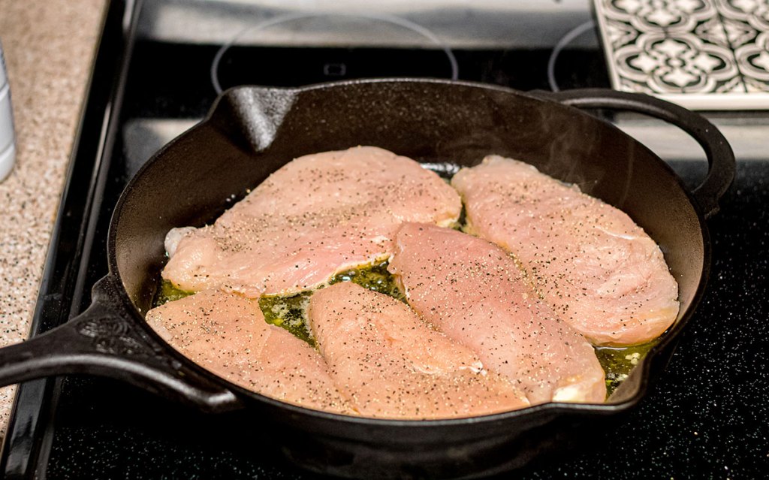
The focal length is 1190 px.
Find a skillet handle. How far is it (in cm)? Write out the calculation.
Position in the image: (674, 118)
Edge pixels: (538, 92), (733, 174)
Span in pixels = √((733 - 538)² + (174 - 92)²) = 212 px
Real span ≈ 10.9 cm
Distance = focal length · real span / span in pixels = 1190 · 10.9 / 212 = 61.2 cm
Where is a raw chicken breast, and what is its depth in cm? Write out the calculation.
Position in the image: (311, 223)
Edge pixels: (163, 274), (440, 179)
Span in pixels = √((440 - 163)² + (274 - 179)²) = 293 px
Real span ≈ 15.2 cm
Distance = focal length · real span / span in pixels = 1190 · 15.2 / 293 = 61.7 cm
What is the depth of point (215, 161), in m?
0.633
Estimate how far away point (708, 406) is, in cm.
56.4
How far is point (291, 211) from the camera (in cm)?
62.7
